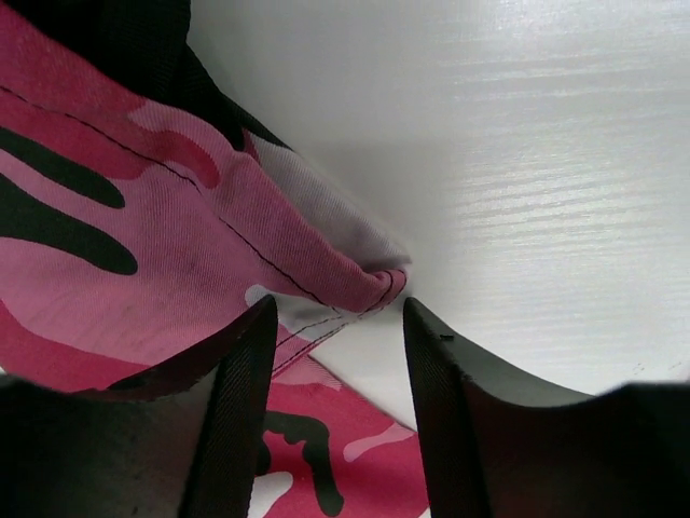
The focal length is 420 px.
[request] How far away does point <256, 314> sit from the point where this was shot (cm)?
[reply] 12.5
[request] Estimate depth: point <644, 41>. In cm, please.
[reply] 9.4
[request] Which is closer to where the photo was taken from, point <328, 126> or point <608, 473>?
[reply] point <608, 473>
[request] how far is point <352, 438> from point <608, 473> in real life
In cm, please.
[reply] 17.0
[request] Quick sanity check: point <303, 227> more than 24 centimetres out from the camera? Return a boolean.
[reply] False
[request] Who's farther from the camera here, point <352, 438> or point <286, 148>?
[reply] point <352, 438>
